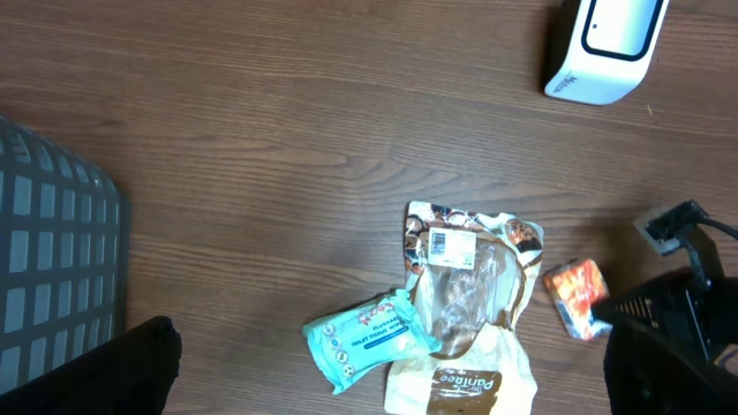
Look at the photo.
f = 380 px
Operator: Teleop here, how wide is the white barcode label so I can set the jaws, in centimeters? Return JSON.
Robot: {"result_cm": 5}
